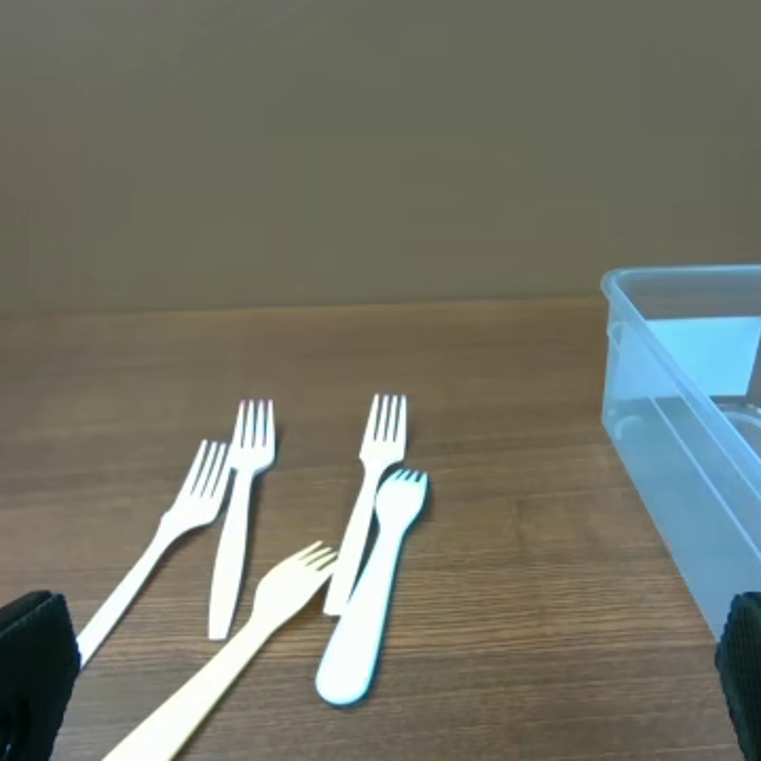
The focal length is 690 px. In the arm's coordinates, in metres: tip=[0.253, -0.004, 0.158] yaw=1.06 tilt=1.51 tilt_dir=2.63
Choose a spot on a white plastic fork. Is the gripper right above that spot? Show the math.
White plastic fork: pixel (193, 514)
Where the gripper would land: below the picture
Offset right in the picture ~ -0.118 m
Offset up in the picture ~ 0.224 m
Picture right, in the arm's axes = (cos(yaw), sin(yaw)) = (cos(1.06), sin(1.06)) = (0.489, 0.872)
Picture up, in the arm's axes = (-sin(yaw), cos(yaw)) = (-0.872, 0.489)
Move = offset right * picture right + offset up * picture up = -0.118 * (0.489, 0.872) + 0.224 * (-0.872, 0.489) = (-0.253, 0.007) m
Target = tip + move = (0.253, -0.004) + (-0.253, 0.007) = (0.000, 0.003) m
Length of the move = sqrt((-0.253)**2 + 0.007**2) = 0.253 m
Lined up (within 0.02 m)? 0.253 >= 0.02, so no
